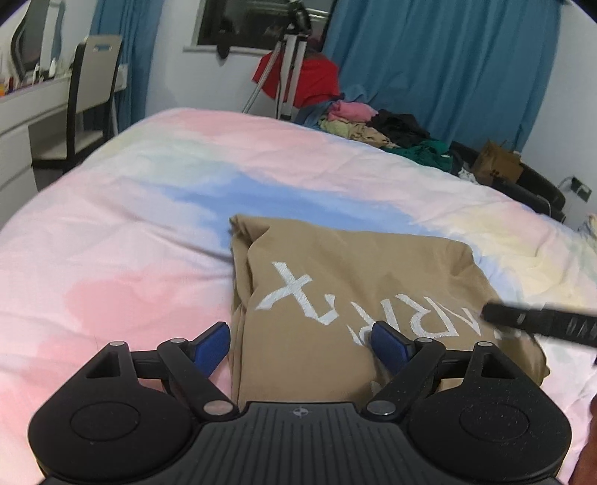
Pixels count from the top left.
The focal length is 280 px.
Q1. what depth is the surface at <489, 168> at
Give it in feet. No need to be exact.
A1. 5 ft

Q2. Of the two, the chair @ <93, 97> and the pastel bed cover @ <130, 231>, which one is farther back?
A2. the chair

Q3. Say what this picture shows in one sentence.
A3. A black gripper is in front of a tan cloth item with light lettering on a pastel-coloured bed in a room with blue curtains.

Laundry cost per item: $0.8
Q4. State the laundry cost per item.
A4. $0.8

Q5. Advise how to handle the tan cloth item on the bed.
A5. Pinch an edge and lift gently.

Q6. how far past the surface at <96, 324> is the point @ <498, 163>, depth-wise
Give it in feet. No need to be exact.
A6. 4 ft

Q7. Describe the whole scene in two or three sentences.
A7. A tan piece of fabric with pale lettering sits on a bed with a pastel pink, blue and yellow cover, behind a black gripper with blue parts. In the background there are a tripod, a pile of clothes, blue curtains and a window. A white desk with a chair stands on the left.

Q8. Need the closer of the surface at <514, 159> and the tripod @ <287, 71> to the camera.
A8. the tripod @ <287, 71>

